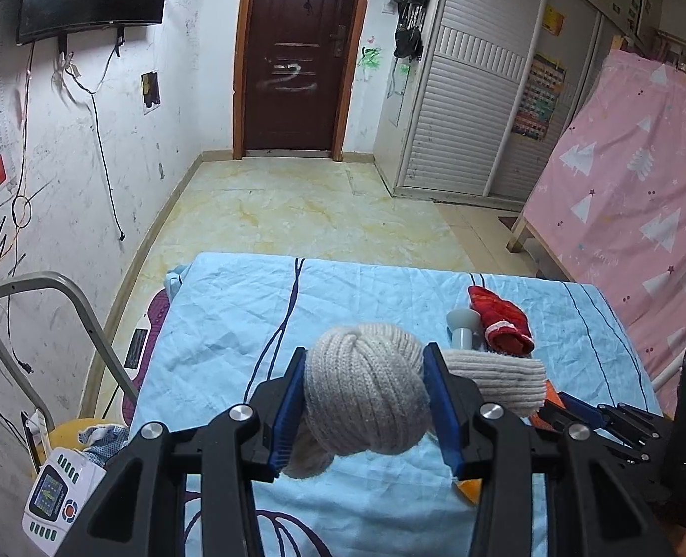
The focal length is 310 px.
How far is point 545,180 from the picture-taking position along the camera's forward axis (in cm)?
140.8

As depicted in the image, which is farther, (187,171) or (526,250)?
(187,171)

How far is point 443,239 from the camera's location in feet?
5.803

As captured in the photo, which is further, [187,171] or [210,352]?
[187,171]

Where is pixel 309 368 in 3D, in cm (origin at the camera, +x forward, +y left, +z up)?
(10.6, 1.2, -3.2)

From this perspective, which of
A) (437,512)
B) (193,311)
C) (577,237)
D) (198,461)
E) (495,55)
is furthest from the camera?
(495,55)

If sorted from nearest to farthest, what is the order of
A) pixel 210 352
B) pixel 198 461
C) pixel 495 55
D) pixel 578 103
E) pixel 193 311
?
pixel 198 461 → pixel 210 352 → pixel 193 311 → pixel 495 55 → pixel 578 103

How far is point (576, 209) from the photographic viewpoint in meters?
1.218

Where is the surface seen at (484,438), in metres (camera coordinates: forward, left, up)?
(0.066, -0.037, -0.042)

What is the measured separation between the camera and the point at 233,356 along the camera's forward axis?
0.237 m

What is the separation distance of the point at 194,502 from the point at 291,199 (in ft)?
6.136

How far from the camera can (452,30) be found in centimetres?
126.0

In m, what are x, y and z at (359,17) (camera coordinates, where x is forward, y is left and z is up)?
(1.605, -0.074, 1.884)

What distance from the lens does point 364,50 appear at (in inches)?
71.21

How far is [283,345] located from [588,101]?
1933 millimetres

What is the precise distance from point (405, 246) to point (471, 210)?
80.7cm

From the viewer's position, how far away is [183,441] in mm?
70

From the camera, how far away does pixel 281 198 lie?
1.892 m

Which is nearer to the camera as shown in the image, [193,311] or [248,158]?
[193,311]

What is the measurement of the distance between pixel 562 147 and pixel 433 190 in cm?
97.6

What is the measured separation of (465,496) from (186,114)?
7.711ft

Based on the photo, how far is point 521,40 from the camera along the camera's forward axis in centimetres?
126.5

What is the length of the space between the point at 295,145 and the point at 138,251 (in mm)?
1571
